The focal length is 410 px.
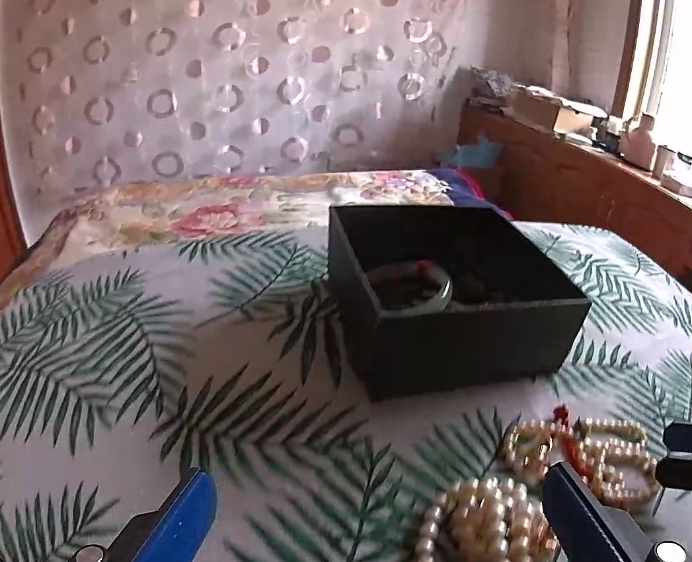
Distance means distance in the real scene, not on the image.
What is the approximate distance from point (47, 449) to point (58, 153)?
82.67 inches

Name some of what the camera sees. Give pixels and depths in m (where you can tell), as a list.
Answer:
- windowsill cabinet [679,203]: 0.991 m
- floral cover [249,203]: 1.209 m
- green jade bangle [414,285]
- black open box [461,302]
- coiled pearl bracelet [480,540]

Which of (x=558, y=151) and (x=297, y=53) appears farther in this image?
(x=297, y=53)

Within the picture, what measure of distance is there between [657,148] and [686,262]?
55.6 cm

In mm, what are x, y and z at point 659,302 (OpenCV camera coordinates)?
(307, 7, 315)

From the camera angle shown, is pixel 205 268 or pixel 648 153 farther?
pixel 648 153

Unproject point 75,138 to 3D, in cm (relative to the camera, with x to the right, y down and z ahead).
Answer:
(-134.8, -77.5, 161.9)

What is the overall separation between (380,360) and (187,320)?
5.51 inches

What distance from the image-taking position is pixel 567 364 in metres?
0.234

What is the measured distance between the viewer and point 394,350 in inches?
7.24

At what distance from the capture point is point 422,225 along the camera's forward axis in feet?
0.953

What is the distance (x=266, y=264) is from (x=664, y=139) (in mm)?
1787

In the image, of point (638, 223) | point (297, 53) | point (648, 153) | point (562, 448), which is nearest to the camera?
point (562, 448)

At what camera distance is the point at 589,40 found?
62.38 inches

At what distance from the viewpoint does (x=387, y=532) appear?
14.2 centimetres

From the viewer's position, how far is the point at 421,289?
0.268m

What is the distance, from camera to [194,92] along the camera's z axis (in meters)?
1.732

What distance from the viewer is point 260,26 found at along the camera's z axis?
1654 mm
